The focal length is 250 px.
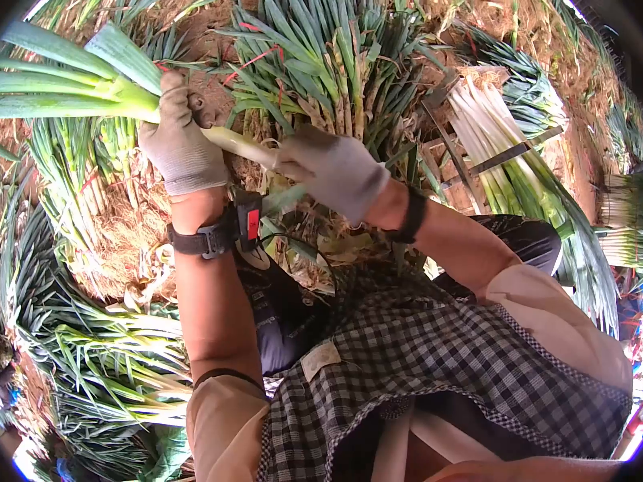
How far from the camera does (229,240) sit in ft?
0.855

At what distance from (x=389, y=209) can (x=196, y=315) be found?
9.46 inches

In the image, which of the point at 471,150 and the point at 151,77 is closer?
the point at 151,77

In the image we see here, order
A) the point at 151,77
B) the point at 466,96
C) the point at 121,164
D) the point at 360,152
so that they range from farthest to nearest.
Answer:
the point at 121,164 → the point at 466,96 → the point at 360,152 → the point at 151,77

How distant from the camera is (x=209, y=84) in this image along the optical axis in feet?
2.423

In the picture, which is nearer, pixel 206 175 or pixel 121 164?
pixel 206 175

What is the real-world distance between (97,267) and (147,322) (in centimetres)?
26.7

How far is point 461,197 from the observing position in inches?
33.29

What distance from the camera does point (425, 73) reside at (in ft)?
2.789

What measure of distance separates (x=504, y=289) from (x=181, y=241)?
13.81 inches

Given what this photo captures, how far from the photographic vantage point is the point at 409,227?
0.852 ft

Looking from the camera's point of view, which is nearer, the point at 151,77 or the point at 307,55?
the point at 151,77

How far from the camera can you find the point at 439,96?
59.9 centimetres

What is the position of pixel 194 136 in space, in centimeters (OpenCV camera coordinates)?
(-11.4, -9.4, 18.6)

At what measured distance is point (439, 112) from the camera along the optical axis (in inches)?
24.26

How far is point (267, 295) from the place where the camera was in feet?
1.146

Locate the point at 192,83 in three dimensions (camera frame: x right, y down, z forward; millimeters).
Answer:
(-518, -635, 748)

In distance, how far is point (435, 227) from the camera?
261 millimetres

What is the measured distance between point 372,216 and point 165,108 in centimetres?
22.9

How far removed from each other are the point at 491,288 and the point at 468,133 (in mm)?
547

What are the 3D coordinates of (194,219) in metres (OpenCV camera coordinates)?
(-0.122, -0.021, 0.216)

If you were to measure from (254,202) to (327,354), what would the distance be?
0.587 ft

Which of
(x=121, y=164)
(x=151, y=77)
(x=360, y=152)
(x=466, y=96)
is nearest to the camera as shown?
(x=151, y=77)
